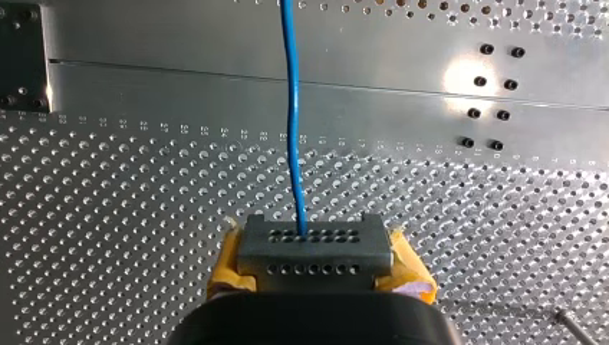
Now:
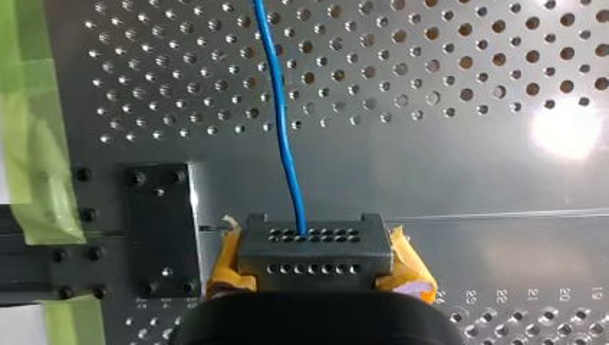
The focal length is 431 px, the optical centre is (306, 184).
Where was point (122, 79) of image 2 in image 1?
out of view
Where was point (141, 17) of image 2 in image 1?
out of view
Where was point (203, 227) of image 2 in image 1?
[53, 60]
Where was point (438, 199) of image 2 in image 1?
[227, 60]
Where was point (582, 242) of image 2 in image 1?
[316, 102]
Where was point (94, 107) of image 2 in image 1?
out of view
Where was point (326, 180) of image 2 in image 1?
[148, 34]
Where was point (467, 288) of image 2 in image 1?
[242, 126]
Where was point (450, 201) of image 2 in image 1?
[234, 63]
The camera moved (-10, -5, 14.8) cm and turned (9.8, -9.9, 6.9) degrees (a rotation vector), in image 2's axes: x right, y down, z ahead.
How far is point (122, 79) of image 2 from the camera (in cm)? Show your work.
Same point in image 1: out of view, so can't triangulate
Estimated depth ≈ 30.7 cm
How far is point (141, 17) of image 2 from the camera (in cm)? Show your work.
Same point in image 1: out of view, so can't triangulate
Estimated depth ≈ 29.8 cm
